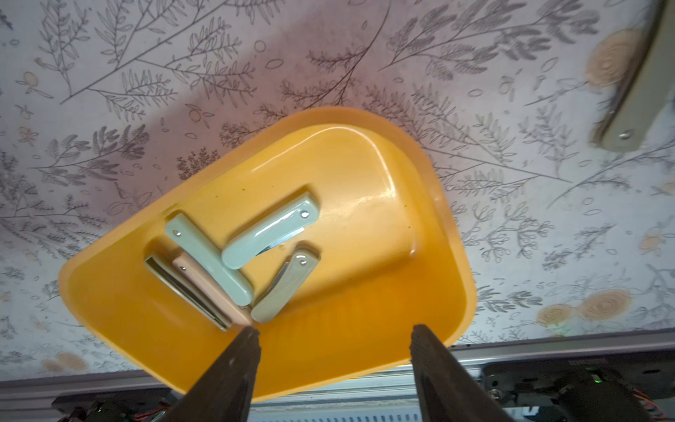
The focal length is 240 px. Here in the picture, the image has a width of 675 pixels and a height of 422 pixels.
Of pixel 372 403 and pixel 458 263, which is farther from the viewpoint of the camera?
pixel 372 403

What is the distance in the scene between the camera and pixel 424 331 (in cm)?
8.8

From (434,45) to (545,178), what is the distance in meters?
0.12

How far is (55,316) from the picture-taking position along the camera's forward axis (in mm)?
273

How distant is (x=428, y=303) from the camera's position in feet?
0.56

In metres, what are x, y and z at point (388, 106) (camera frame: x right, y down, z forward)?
(0.035, -0.061, 0.149)

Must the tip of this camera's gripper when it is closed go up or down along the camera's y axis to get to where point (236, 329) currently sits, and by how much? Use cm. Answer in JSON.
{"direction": "down", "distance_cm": 6.0}

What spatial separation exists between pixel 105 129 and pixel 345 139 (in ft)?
0.55

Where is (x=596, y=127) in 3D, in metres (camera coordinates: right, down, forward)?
(0.164, -0.048, 0.147)

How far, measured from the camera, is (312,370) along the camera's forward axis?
185 millimetres

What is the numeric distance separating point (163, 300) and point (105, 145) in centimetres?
12.6

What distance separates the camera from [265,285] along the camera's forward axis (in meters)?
0.22

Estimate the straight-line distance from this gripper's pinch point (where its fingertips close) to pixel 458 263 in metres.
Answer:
0.08

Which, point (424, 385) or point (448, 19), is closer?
point (424, 385)

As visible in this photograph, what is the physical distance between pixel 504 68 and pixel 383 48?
0.232ft

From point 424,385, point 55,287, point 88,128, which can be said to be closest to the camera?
point 424,385

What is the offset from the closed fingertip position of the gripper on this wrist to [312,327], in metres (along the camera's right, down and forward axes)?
(-0.019, 0.045, 0.112)

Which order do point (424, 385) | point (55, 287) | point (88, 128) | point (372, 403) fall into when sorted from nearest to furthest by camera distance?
point (424, 385) < point (88, 128) < point (55, 287) < point (372, 403)

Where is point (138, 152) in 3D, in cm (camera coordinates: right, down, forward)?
(-14.1, -3.9, 17.1)

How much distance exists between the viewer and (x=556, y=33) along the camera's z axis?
0.13 metres

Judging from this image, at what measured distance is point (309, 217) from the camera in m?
0.18

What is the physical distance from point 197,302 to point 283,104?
0.18 meters

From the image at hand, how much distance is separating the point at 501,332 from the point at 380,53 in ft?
0.86

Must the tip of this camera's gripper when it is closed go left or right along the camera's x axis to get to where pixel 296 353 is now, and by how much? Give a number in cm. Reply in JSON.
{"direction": "left", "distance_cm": 3.1}

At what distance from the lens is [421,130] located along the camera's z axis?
6.06 inches

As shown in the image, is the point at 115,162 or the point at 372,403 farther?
the point at 372,403

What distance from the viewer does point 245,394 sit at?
0.08 metres
